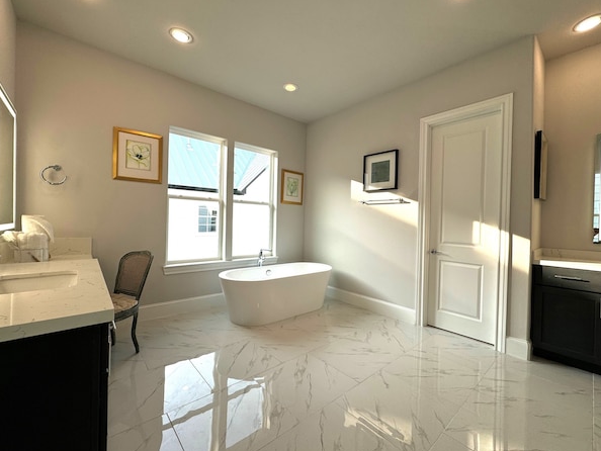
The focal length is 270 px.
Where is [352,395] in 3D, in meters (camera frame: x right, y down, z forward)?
(0.35, 1.14, 1.79)

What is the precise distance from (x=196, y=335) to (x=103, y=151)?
2.05 meters

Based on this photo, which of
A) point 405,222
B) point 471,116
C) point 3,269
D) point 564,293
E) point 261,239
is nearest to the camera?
point 3,269

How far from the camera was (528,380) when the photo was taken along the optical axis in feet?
6.40

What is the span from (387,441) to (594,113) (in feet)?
10.4

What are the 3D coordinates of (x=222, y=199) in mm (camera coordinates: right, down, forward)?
(-1032, -345, 3566)

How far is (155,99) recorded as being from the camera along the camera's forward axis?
9.77ft

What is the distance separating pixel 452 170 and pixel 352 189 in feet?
4.20

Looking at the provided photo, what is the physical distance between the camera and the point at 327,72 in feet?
9.43

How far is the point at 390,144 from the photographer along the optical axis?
10.6 feet

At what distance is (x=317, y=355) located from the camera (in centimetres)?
231

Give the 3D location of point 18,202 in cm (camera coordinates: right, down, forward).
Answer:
(-240, -20, 235)

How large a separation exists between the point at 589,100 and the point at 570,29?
652 millimetres

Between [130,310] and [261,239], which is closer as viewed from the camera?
[130,310]

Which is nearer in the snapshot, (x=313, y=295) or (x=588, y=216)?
(x=588, y=216)

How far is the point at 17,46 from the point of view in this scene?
7.50 ft

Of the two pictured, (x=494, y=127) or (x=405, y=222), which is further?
(x=405, y=222)

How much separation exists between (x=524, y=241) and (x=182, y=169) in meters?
3.61

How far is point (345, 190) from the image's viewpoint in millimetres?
3776

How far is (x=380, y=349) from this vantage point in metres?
2.43

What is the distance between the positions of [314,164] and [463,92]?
7.18 feet

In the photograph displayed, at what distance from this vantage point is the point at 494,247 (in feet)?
8.08

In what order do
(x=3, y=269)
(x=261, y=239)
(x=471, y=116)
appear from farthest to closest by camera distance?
1. (x=261, y=239)
2. (x=471, y=116)
3. (x=3, y=269)
